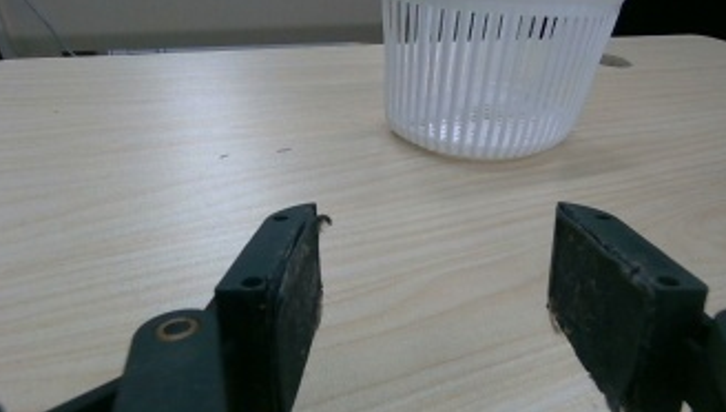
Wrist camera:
* **basket pixel:** [499, 60]
* **less depth (point [65, 222] vs point [32, 277]):** Point [32, 277]
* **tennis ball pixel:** No tennis ball visible
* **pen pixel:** No pen in this image
* **distance from point [463, 107] to point [184, 58]:** 269 millimeters
